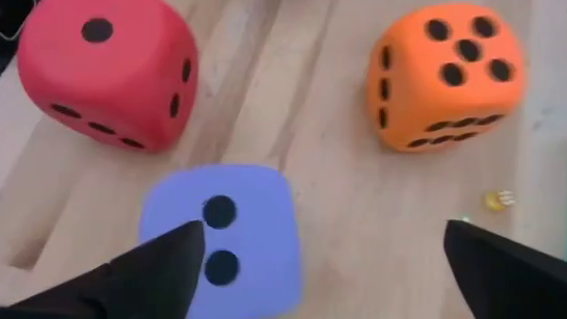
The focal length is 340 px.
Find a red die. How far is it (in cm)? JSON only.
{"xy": [108, 50], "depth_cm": 18.0}
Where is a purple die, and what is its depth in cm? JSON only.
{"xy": [235, 196], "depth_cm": 16.4}
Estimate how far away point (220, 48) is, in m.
0.277
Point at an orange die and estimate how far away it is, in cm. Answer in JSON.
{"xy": [446, 83], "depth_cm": 19.9}
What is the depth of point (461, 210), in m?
0.262
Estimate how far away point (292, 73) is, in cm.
27.8
